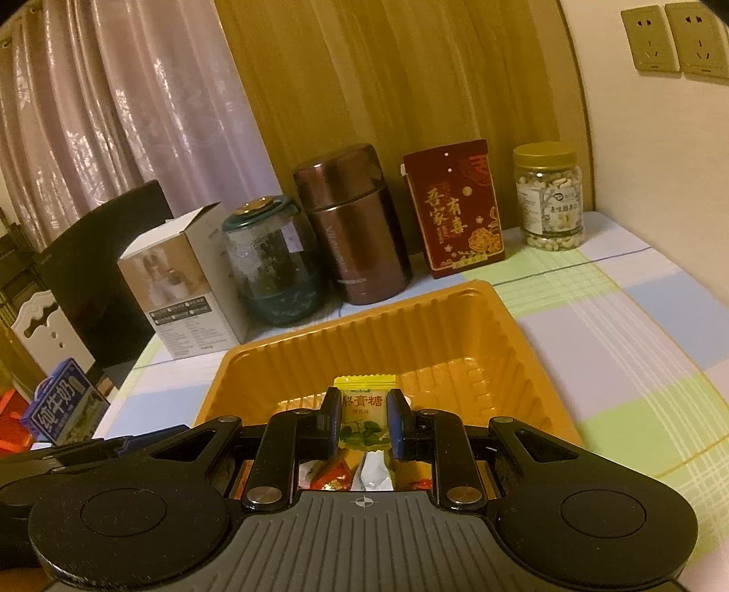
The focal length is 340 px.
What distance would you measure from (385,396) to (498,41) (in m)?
0.52

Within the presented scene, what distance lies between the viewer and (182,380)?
1.408 ft

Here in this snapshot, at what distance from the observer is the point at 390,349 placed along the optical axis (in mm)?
318

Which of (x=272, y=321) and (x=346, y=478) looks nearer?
(x=346, y=478)

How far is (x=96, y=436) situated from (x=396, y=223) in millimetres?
535

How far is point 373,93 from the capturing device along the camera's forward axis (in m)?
0.40

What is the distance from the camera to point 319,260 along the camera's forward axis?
45.6 cm

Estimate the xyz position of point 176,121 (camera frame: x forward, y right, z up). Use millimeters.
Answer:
(1082, -769, 798)

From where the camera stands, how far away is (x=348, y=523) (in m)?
0.05

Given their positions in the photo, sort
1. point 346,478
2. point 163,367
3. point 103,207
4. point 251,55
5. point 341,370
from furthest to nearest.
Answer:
1. point 103,207
2. point 163,367
3. point 251,55
4. point 341,370
5. point 346,478

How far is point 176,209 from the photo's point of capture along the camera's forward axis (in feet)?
4.24

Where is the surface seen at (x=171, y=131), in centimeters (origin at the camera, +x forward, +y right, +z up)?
(111.6, -80.7, 77.2)

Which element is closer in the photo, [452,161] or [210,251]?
[452,161]

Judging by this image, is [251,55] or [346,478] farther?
[251,55]

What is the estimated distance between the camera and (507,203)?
1.582 ft

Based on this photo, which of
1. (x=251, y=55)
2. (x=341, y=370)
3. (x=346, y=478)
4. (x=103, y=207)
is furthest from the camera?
(x=103, y=207)

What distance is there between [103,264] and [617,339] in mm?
896

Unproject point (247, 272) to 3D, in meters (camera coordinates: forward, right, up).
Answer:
(0.426, -0.151, 0.056)

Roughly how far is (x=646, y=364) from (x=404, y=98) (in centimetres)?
43.4

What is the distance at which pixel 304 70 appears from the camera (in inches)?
14.83

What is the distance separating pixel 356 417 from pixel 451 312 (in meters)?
0.20

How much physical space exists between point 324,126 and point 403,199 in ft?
0.51

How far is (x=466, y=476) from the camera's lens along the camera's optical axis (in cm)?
6.3
